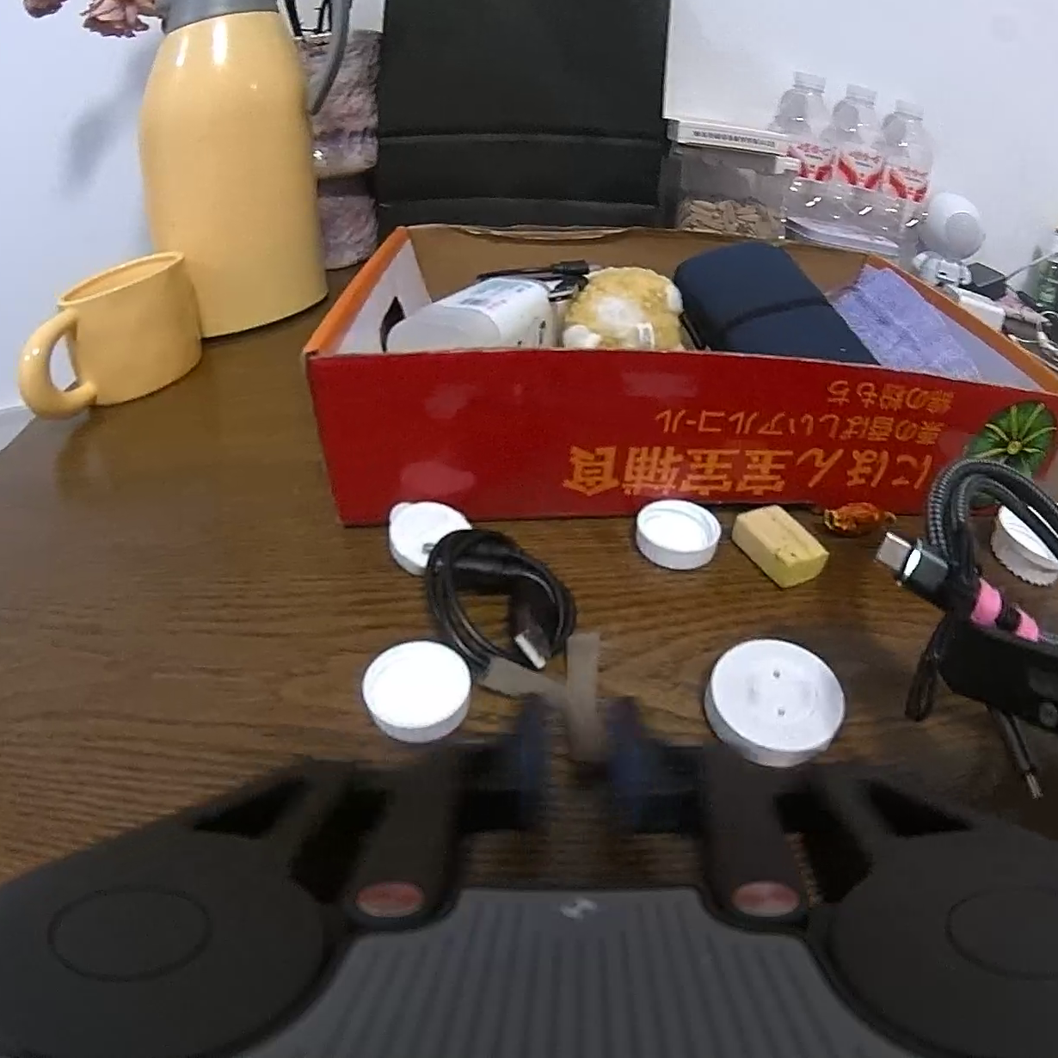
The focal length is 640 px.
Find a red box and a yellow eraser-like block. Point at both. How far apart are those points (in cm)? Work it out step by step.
Red box: at (666, 448), depth ~ 22.3 cm
Yellow eraser-like block: at (779, 547), depth ~ 21.9 cm
Gap across the image ~ 5.3 cm
Depth gap = 22.3 - 21.9 = 0.4 cm
Straight-line distance = sqrt(gap across the image**2 + depth gap**2) = sqrt(5.3**2 + 0.4**2) = 5.3 cm
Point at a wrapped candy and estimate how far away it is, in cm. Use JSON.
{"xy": [852, 517], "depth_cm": 23.8}
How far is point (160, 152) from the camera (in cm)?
30.2
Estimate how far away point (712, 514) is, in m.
0.23
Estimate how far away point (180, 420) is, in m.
0.30
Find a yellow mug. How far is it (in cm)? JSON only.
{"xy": [119, 332], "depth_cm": 29.6}
